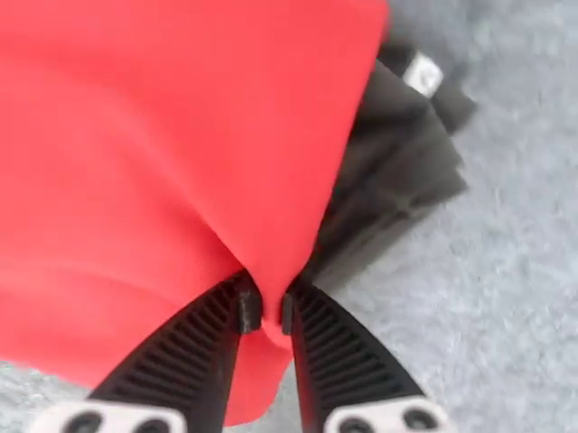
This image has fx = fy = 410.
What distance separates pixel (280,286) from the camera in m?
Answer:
0.14
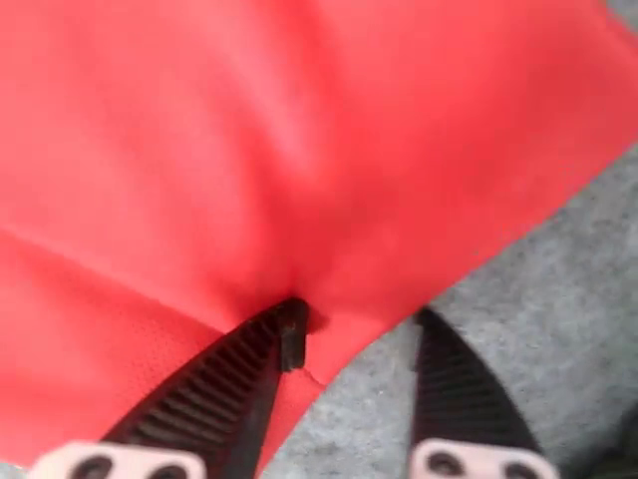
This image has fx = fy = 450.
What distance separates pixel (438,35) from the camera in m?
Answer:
0.09
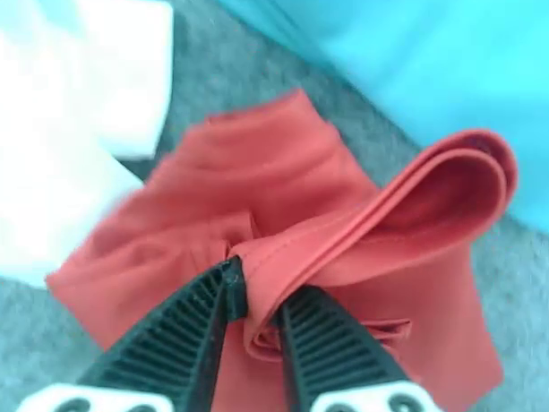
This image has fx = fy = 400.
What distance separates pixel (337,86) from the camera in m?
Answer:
0.19
